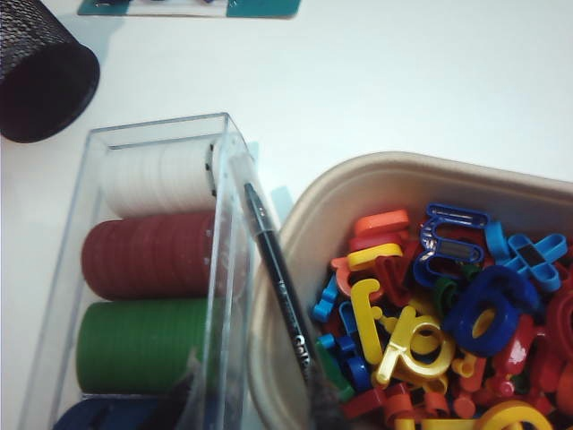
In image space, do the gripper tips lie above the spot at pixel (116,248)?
No.
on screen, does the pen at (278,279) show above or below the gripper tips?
The pen at (278,279) appears above the gripper tips in the image.
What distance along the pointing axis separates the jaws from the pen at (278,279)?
4.5 centimetres ahead.
